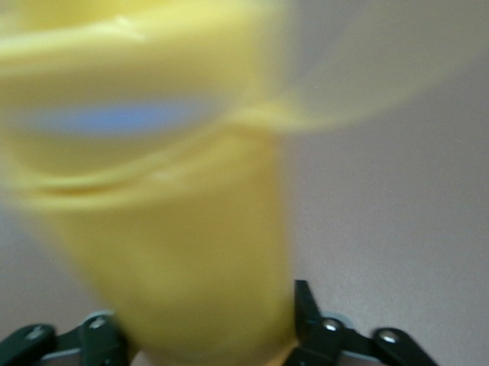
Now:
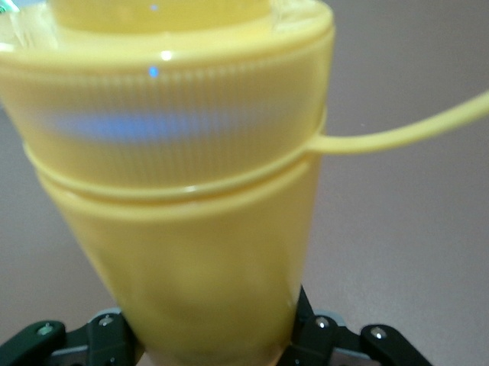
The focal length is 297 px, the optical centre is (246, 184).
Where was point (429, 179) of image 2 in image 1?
[390, 132]
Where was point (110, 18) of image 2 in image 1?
out of view
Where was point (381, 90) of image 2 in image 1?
[333, 52]
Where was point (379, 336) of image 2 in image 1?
on the gripper
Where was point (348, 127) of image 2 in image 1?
[302, 91]
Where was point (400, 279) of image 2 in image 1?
[370, 236]
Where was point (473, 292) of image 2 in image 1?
[446, 239]
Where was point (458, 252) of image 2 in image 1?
[427, 200]
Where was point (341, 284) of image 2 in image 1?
[307, 250]
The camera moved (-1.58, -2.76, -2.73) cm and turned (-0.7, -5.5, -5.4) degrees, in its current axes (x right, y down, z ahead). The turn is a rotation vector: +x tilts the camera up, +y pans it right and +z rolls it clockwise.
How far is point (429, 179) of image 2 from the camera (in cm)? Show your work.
Same point in image 1: (390, 132)
Lens distortion: small
Corrected for the turn = (390, 132) rotated by (0.7, 5.5, 5.4) degrees = (432, 141)
Parallax in y = 141 - 179 = -38 px
Pixels from centre = 141 - 184 = -43 px
Depth = (focal length · move down - pixels from centre · move ahead) / parallax = (297 · (-2.76) - (-43) · (-2.73)) / (-38) = (-819.72 - 117.39) / (-38) = -937.11 / (-38) = 24.7 cm
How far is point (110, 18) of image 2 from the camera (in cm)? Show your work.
Same point in image 1: out of view, so can't triangulate
Estimated depth ≈ 16.9 cm
